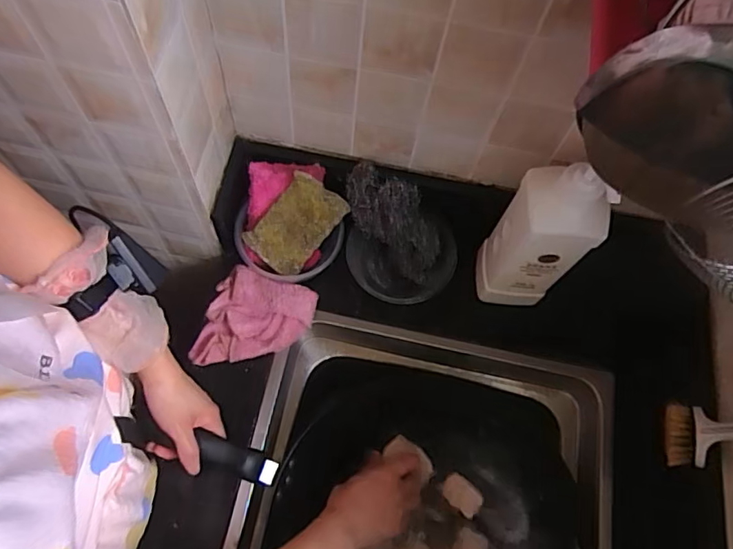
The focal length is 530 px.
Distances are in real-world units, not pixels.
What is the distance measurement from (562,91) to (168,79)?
0.359m

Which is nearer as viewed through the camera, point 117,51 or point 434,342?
point 117,51

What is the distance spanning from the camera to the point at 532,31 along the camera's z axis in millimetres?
456

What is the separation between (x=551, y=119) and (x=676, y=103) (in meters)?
0.301

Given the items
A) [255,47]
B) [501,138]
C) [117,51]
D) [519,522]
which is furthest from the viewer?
[519,522]

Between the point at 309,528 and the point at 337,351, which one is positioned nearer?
the point at 309,528

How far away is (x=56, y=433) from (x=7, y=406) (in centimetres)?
5.0

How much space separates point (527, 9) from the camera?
1.435 ft

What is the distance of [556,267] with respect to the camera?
1.962ft

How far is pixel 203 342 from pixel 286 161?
0.249m

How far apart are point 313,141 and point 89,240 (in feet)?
0.950

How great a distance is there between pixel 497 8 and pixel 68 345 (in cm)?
45.4

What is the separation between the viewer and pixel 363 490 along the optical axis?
60.9 centimetres

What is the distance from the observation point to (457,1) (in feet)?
1.444

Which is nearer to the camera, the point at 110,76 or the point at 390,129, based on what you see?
the point at 110,76

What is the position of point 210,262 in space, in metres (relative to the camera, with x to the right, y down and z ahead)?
(-0.222, -0.017, 0.741)

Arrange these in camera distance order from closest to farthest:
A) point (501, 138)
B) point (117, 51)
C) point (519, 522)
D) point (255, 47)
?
point (117, 51) < point (255, 47) < point (501, 138) < point (519, 522)

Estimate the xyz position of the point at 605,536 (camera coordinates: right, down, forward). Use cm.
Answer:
(27.2, 30.0, 62.4)

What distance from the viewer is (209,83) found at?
0.539 m

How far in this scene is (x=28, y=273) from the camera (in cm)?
44.7

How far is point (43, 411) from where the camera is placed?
0.338 meters

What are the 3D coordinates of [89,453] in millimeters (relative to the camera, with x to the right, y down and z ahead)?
(-213, 137, 396)

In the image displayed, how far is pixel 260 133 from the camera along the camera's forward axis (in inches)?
25.69
